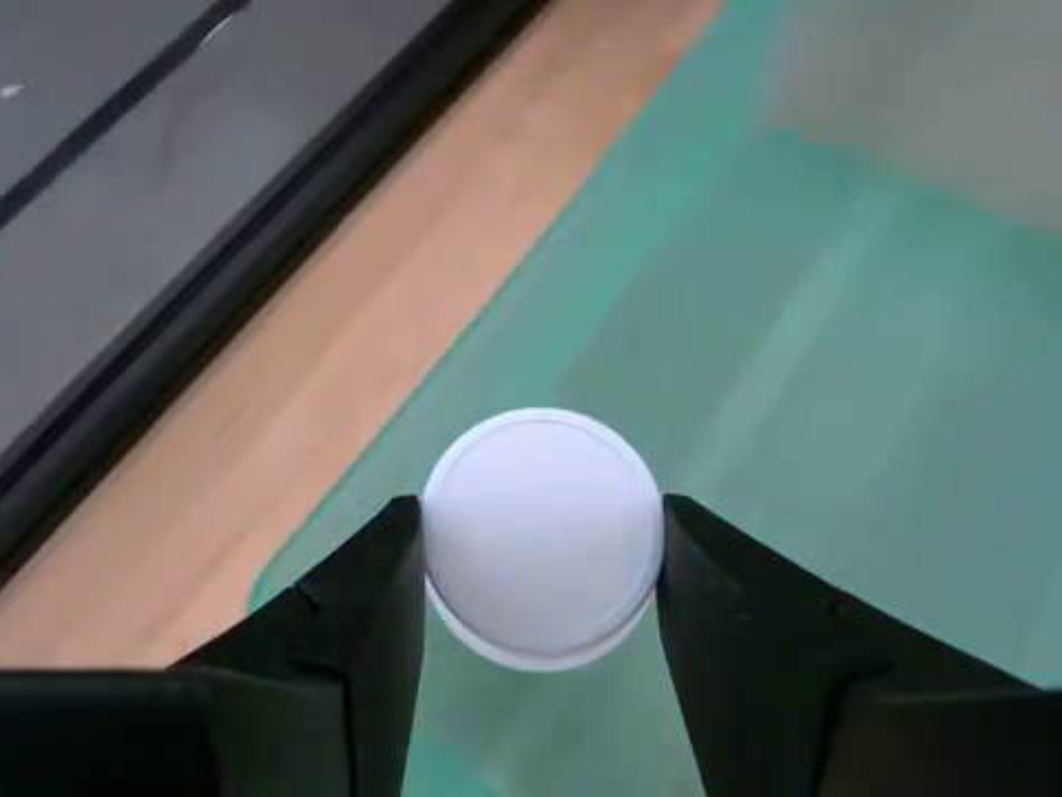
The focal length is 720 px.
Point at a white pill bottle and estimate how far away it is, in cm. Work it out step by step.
Location: (543, 536)
Opposite edges: (534, 407), (553, 672)
Apparent size = sqrt((553 - 534)^2 + (672 - 407)^2) = 266 px
Physical size: about 3.7 cm
Depth = focal length * physical size / apparent size = 720 * 3.7 / 266 = 10.0 cm
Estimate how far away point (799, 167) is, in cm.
24.9
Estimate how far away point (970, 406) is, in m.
0.207
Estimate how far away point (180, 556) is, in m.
0.217
